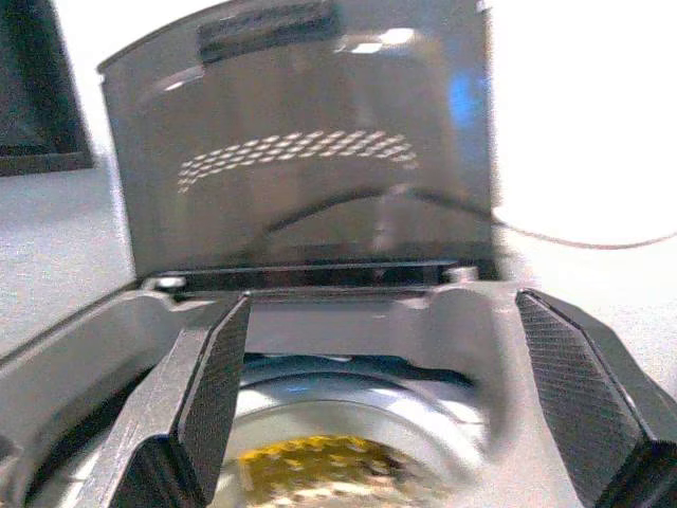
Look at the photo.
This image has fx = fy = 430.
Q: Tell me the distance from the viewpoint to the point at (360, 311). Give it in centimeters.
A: Approx. 43.5 cm
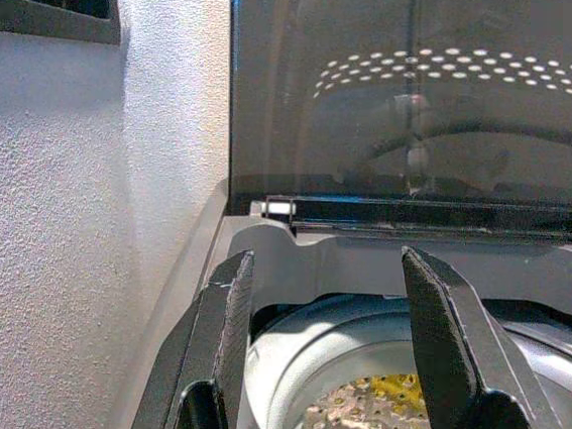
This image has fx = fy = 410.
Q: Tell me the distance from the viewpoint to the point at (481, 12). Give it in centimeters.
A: Approx. 37.3 cm
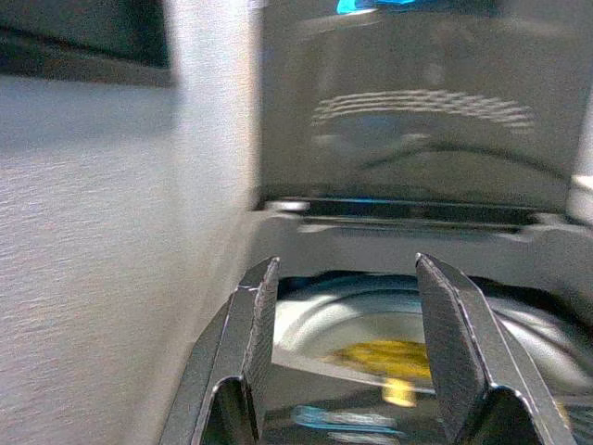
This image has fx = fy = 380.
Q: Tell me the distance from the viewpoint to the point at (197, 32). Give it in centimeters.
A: Approx. 59.8 cm
